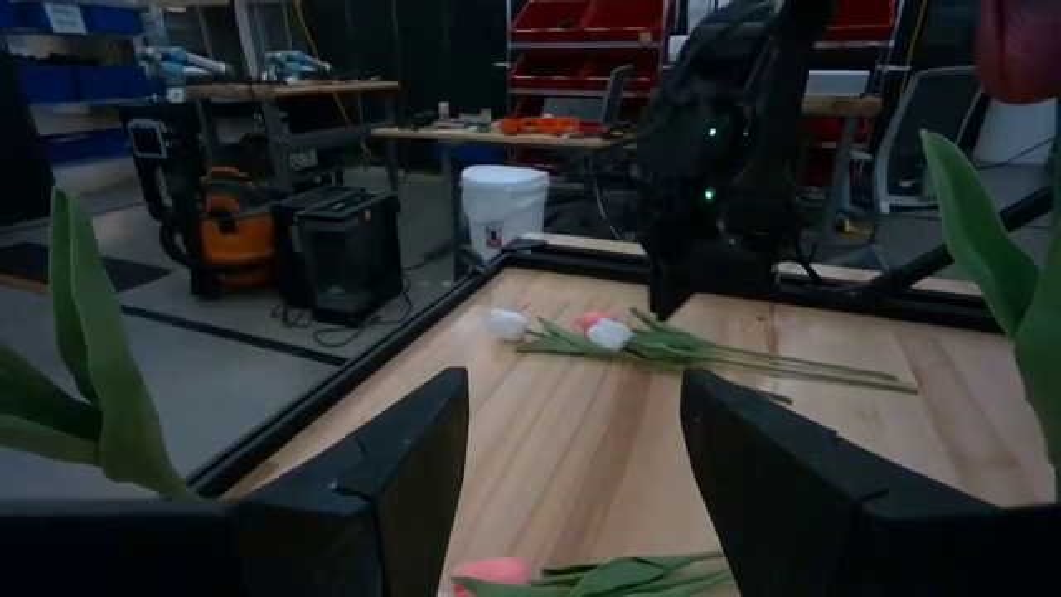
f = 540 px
Of the broad leaf at (988, 256) and the white tulip at (506, 324), the one farther from the camera is the white tulip.
Along its longest axis, the broad leaf at (988, 256) measures 59 mm.
